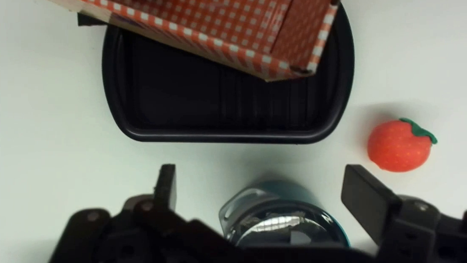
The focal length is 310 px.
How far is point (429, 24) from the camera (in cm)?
31.0
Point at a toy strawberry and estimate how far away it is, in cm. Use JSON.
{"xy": [400, 145], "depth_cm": 29.3}
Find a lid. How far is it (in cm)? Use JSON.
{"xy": [273, 227], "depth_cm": 26.9}
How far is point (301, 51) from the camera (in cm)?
20.7
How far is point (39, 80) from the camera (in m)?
0.378
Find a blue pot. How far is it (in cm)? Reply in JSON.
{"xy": [286, 188], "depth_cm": 31.7}
